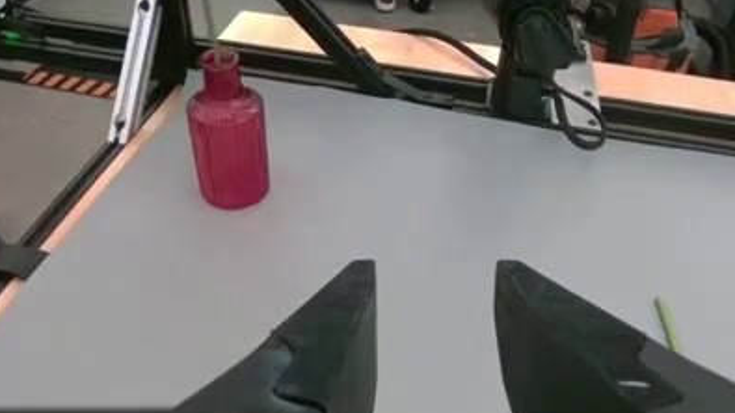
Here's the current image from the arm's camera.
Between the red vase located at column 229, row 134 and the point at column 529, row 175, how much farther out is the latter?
Around 8.5 centimetres, I think.
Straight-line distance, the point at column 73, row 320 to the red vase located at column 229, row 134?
That's roughly 16.9 centimetres.
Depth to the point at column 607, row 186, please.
About 53.5 centimetres.
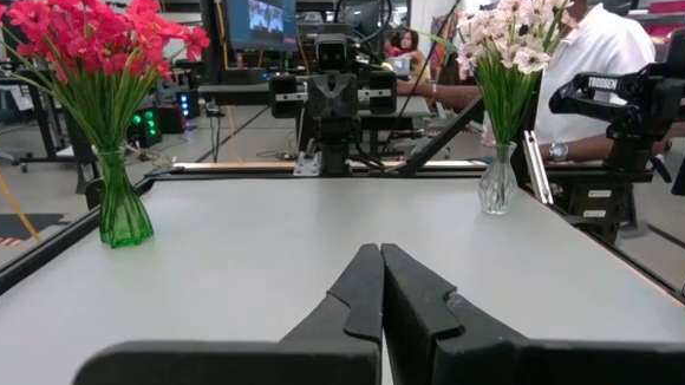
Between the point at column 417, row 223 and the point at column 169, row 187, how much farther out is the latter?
Around 15.6 centimetres, I think.
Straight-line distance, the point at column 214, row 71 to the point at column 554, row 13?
That's roughly 120.3 centimetres.
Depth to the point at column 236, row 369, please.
About 3.4 centimetres.
